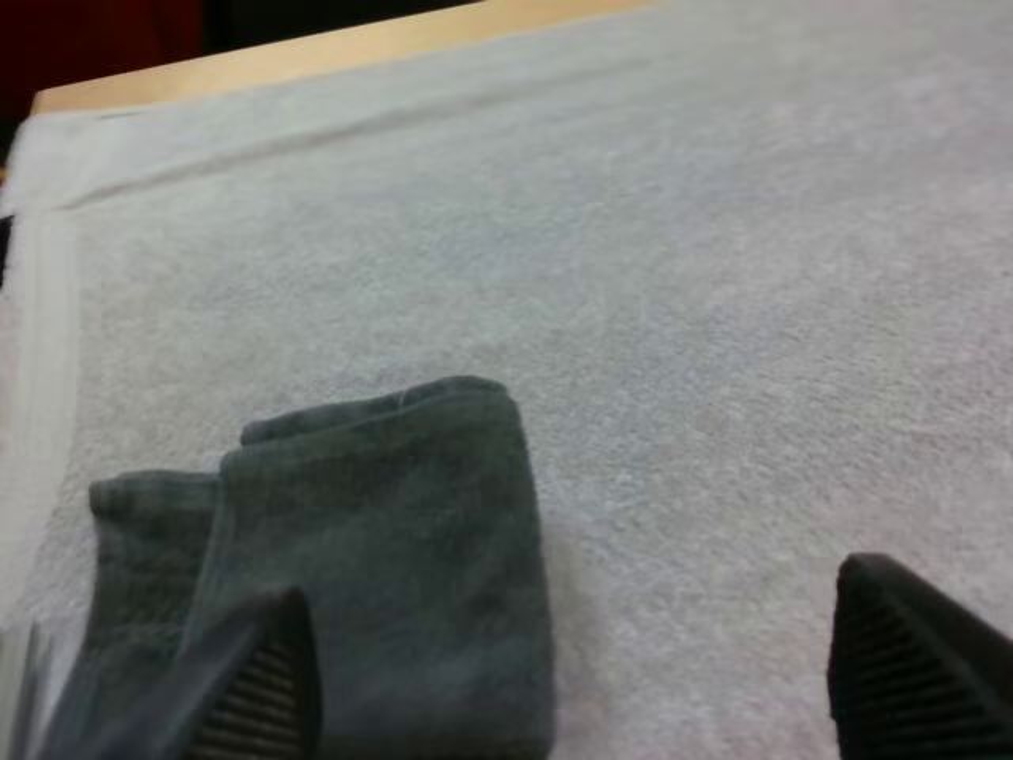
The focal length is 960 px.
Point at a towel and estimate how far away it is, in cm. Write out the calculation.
Position in the image: (388, 505)
Endpoints: (100, 568), (542, 568)
Size in pixels = 542 - 100 = 442 px
True size ≈ 14.0 cm
Distance from the camera = focal length × true size / size in pixels = 960 × 14.0 / 442 = 30.4 cm
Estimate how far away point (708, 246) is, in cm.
40.2
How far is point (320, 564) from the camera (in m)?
0.288
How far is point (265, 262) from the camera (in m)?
0.417
